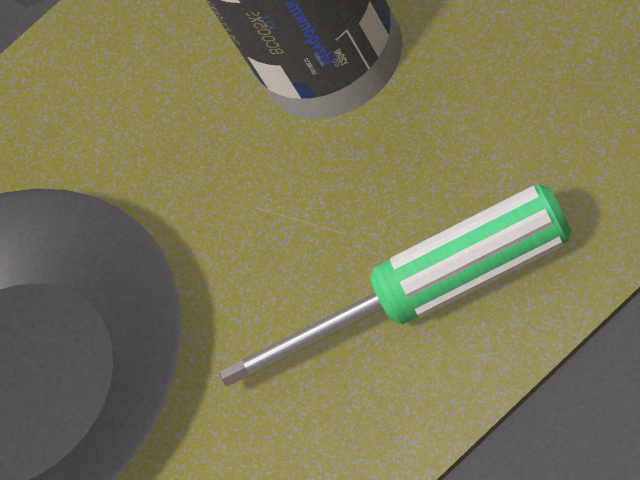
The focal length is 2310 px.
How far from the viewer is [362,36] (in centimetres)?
89.3

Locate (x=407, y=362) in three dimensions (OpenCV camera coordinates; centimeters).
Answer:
(3.2, 4.5, 84.9)

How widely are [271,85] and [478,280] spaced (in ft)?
0.422

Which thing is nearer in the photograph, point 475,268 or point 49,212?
point 475,268

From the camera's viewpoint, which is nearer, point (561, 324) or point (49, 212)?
point (561, 324)

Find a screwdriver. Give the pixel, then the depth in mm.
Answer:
(437, 271), 836 mm

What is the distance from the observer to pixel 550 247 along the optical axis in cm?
83.7

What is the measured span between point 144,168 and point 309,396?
138mm

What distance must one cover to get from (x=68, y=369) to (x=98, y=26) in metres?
0.168

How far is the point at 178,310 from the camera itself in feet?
2.862

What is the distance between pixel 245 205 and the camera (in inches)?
35.88

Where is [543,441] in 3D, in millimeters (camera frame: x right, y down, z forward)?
(79, 71, 816)

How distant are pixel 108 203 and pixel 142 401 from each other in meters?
0.091

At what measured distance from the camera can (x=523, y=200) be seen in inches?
32.94

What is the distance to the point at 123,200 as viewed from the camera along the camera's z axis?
0.934m

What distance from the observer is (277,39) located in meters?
0.875

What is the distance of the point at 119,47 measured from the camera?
3.206 ft
